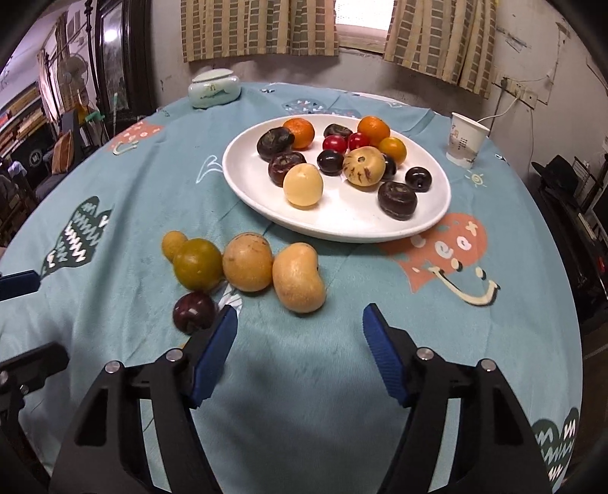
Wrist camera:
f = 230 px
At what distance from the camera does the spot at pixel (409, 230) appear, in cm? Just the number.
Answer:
16.4
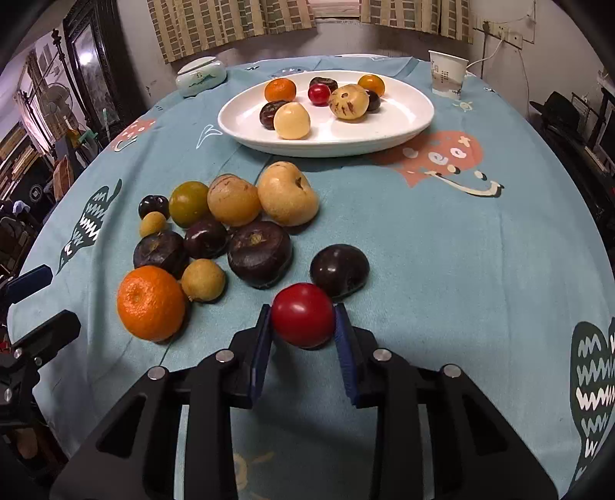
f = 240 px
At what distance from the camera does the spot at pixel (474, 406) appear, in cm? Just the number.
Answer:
4.5
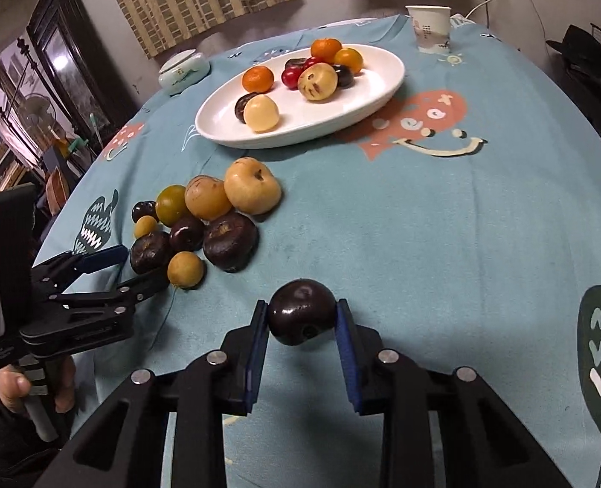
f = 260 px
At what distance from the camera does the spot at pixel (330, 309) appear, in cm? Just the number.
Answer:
11.1
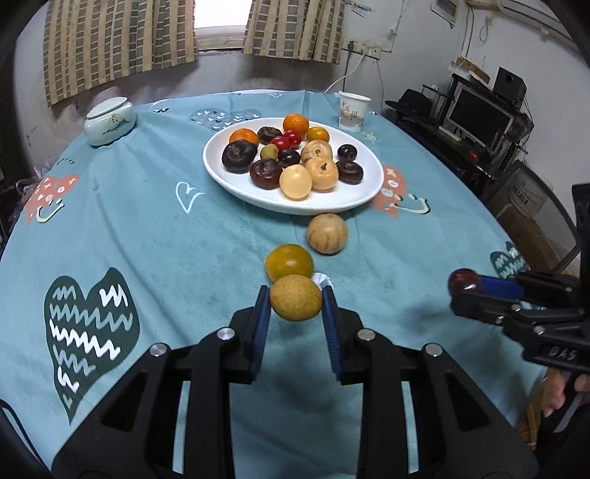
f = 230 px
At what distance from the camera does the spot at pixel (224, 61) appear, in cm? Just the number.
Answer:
80.7
